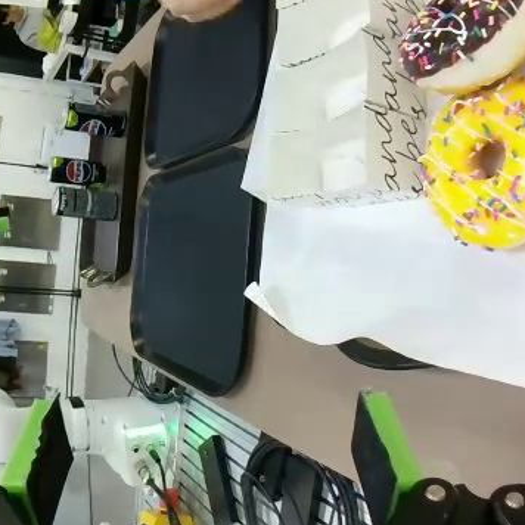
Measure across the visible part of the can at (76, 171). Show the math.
True span ~ 10.8 cm
Opposite edges: (50, 169), (104, 174)
Apparent span = sqrt((104 - 50)**2 + (174 - 169)**2) = 54 px
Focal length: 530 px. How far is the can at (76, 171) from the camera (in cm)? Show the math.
Distance from the camera = focal length * true span / apparent span = 530 * 10.8 / 54 = 106.0 cm
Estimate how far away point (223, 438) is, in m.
0.842
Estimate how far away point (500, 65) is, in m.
0.212
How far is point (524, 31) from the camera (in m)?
0.196
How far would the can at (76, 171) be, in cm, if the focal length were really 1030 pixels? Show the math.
Distance from the camera = focal length * true span / apparent span = 1030 * 10.8 / 54 = 206.0 cm
